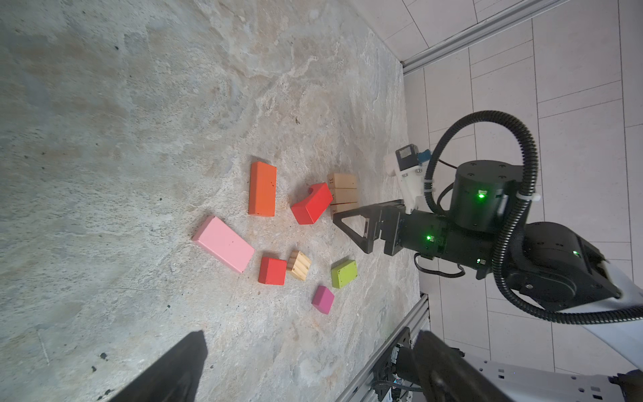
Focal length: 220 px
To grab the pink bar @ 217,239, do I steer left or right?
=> left
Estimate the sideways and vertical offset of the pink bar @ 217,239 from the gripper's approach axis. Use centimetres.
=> left: 9.1 cm, down: 3.5 cm
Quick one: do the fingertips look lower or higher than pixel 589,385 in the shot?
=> higher
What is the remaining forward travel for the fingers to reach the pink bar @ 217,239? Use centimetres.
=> around 13.3 cm
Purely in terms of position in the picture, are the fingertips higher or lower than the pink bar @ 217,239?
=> lower
